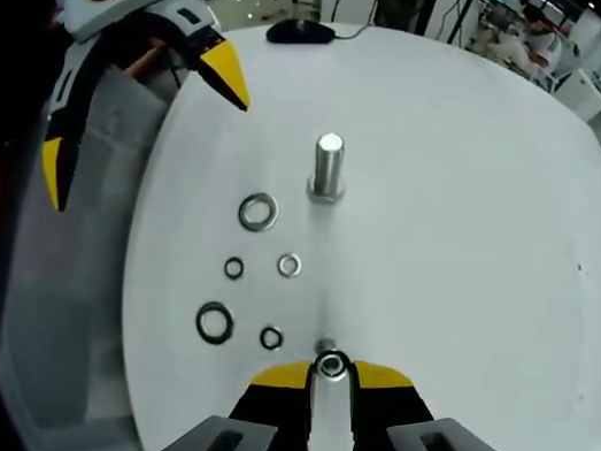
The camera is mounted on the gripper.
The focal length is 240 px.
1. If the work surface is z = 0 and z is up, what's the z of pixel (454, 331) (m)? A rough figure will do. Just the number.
0.00
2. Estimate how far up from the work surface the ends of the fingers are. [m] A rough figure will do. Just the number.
0.05
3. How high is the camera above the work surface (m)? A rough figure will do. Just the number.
0.19
